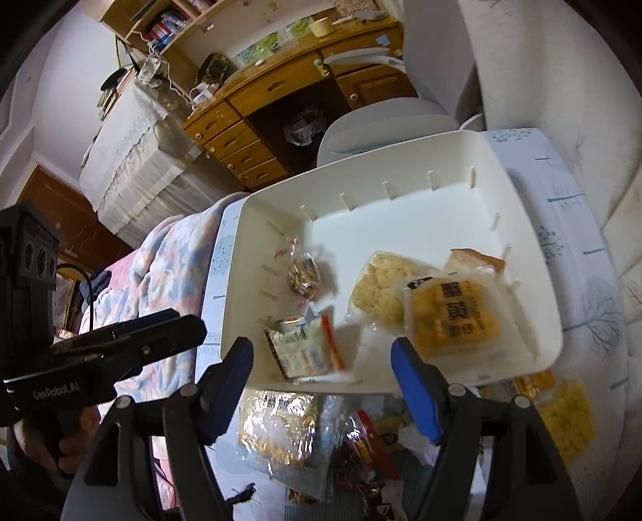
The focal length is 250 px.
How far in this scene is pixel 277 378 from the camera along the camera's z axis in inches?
11.33

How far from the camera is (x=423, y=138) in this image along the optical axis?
0.735 ft

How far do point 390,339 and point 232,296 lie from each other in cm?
18.8

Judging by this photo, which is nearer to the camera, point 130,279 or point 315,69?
point 315,69

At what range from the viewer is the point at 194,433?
5.7 centimetres

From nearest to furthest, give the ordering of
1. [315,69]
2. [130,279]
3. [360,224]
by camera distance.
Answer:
1. [360,224]
2. [315,69]
3. [130,279]

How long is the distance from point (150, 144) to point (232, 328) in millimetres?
1428

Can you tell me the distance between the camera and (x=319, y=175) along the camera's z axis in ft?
0.938

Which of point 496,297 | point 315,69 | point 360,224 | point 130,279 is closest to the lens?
point 496,297

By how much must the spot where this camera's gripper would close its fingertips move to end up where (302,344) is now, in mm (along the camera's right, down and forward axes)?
(-24, 39, 135)

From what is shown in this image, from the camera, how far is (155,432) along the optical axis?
0.062 m

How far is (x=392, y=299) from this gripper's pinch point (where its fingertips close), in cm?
13.5

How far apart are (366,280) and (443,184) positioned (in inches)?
6.66

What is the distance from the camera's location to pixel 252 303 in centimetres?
30.4

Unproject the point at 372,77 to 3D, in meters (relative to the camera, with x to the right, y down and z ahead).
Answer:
(0.207, -0.830, 0.766)

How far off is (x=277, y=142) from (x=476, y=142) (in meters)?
1.293

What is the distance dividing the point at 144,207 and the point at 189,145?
0.673 m

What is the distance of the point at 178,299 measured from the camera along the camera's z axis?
2.046 feet

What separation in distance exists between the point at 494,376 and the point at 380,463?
13.9 cm

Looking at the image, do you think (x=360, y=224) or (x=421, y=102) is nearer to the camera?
(x=360, y=224)

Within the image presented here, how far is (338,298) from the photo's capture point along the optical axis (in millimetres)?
305

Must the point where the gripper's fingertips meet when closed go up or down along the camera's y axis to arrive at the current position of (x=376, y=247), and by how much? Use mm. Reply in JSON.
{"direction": "up", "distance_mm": 72}

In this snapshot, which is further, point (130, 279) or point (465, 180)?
point (130, 279)

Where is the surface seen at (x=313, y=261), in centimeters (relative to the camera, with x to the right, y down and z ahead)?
(-1.2, -1.9, 31.5)

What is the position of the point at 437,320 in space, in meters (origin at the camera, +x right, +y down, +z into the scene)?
(0.089, 0.035, 0.176)

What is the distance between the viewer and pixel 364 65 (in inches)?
28.36

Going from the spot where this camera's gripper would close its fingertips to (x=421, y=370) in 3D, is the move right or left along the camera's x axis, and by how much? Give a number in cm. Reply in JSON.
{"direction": "right", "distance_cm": 3.9}
